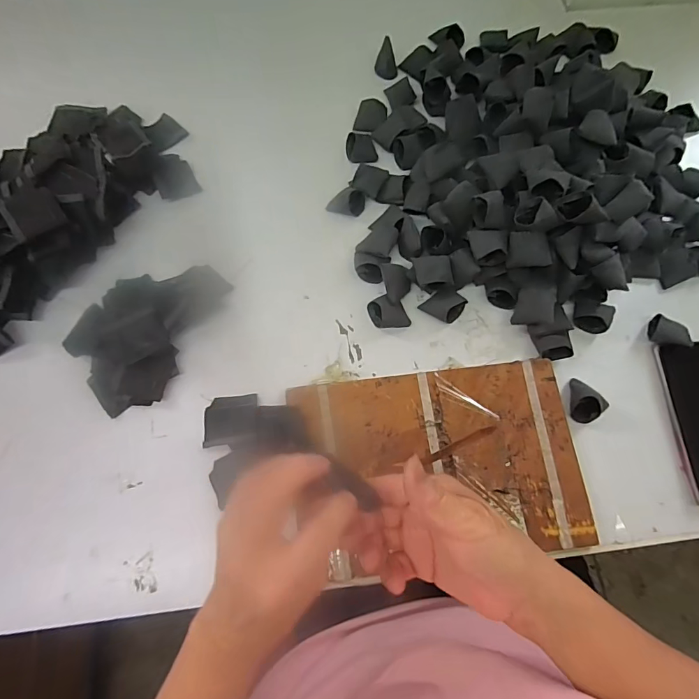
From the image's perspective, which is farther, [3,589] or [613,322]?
[613,322]

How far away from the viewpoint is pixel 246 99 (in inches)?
22.74

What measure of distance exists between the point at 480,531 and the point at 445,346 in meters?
0.232

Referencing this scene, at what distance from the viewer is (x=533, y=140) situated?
478 mm

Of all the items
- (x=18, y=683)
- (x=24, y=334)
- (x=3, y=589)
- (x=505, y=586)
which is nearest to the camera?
(x=505, y=586)

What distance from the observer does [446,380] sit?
16.71 inches

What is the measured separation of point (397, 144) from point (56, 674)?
43.80 inches

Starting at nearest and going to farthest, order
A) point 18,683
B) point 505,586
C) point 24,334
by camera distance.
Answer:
point 505,586, point 24,334, point 18,683

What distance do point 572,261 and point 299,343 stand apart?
291 millimetres

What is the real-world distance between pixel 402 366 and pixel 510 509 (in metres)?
0.170

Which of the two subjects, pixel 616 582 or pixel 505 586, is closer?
pixel 505 586

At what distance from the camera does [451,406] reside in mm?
416

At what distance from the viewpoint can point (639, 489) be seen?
40.9 cm

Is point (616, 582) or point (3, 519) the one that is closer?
point (3, 519)

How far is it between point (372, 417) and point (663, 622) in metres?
1.159

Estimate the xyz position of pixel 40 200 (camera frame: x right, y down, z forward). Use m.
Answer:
(-0.311, -0.149, 0.420)

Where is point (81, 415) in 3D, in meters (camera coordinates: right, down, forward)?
(-0.272, 0.067, 0.423)

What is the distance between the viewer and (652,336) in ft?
1.457

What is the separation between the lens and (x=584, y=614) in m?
0.242

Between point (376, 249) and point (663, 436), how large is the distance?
0.350 metres

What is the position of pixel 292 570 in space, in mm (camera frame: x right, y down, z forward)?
(-29, 111, 209)

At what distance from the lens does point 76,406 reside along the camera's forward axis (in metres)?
0.425

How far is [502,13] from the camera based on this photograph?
595 mm
